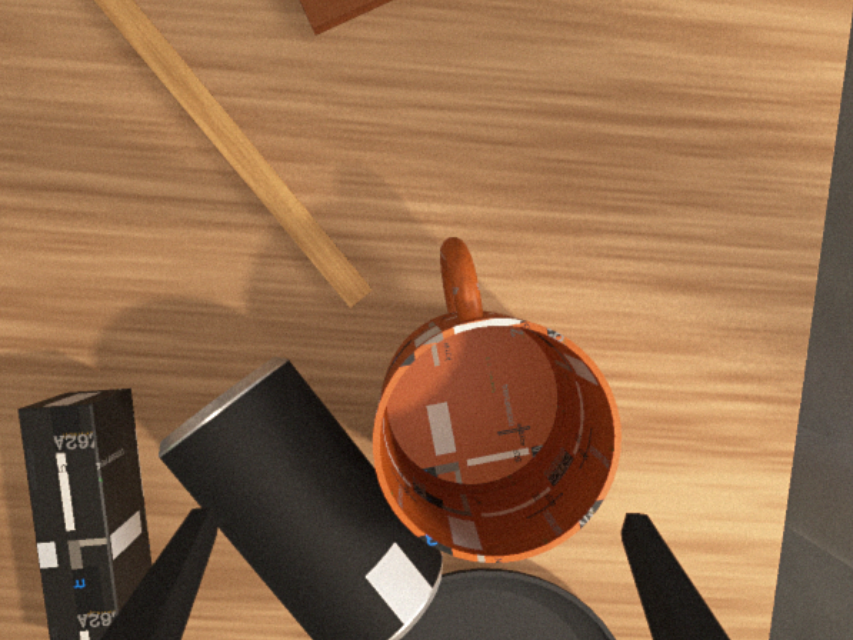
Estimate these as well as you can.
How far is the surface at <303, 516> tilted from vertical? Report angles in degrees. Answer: 75
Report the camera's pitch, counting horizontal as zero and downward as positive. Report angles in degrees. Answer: 85
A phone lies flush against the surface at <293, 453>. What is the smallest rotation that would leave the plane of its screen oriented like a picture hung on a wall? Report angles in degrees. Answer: 55
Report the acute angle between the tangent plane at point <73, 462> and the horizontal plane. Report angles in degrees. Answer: 0
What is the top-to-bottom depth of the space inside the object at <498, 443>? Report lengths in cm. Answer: 7.3
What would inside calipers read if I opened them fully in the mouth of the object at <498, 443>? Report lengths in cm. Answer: 8.6
